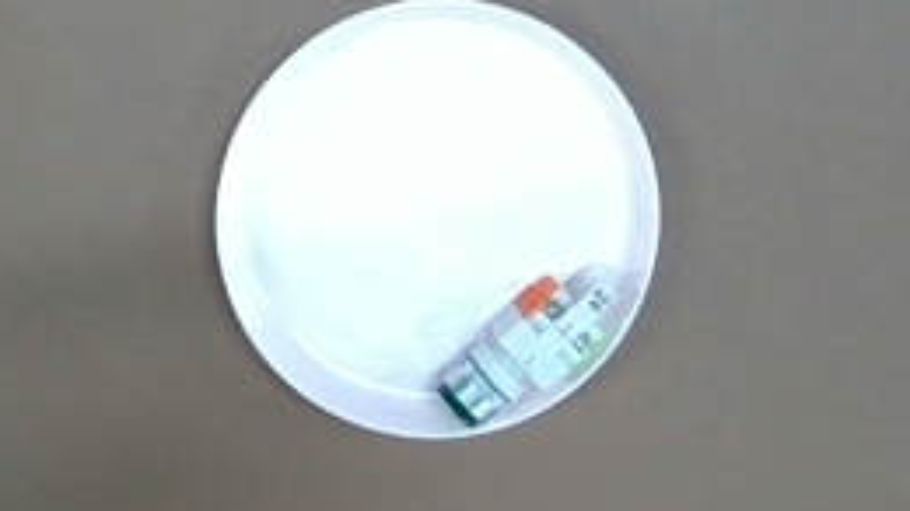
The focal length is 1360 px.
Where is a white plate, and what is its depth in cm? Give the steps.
Position in the image: (442, 155)
Edge pixels: (218, 217), (659, 217)
Span in pixels = 659 - 218 = 441 px
Actual span ≈ 18.5 cm
Depth = focal length · actual span / span in pixels = 1360 · 18.5 / 441 = 57.1 cm
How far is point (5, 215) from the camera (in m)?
0.58
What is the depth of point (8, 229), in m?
0.59
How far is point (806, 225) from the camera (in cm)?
57.9
